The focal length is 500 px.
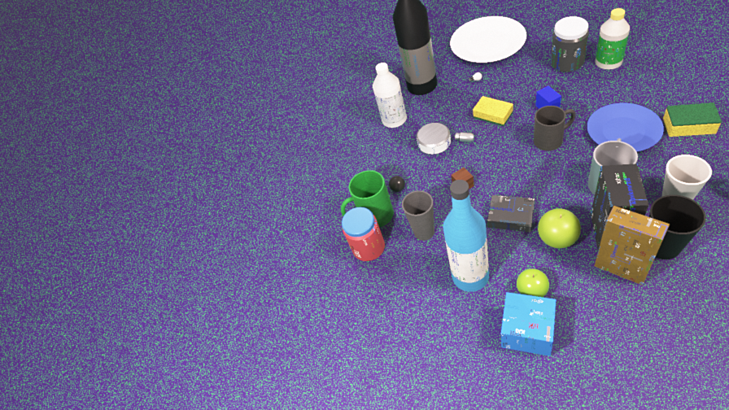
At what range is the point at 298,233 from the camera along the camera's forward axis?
3.991 ft

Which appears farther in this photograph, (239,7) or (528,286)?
(239,7)

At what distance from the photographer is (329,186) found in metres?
1.286

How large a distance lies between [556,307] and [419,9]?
30.22 inches

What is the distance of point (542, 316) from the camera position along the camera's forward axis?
0.889 metres

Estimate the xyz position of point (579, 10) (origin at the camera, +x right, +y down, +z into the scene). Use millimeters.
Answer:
(639, -576, 1476)

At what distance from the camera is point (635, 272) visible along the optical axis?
3.055 feet

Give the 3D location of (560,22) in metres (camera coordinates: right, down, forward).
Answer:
(0.507, -0.471, 1.282)

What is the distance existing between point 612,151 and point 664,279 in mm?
286

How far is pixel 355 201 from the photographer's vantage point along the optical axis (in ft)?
3.657

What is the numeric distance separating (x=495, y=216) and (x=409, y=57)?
19.92 inches

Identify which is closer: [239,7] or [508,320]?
[508,320]

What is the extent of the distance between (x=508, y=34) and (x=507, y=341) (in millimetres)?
960

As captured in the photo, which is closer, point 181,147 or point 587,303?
point 587,303

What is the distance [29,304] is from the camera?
50.35 inches

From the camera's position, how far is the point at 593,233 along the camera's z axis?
103.9 cm

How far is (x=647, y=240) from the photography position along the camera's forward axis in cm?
84.7
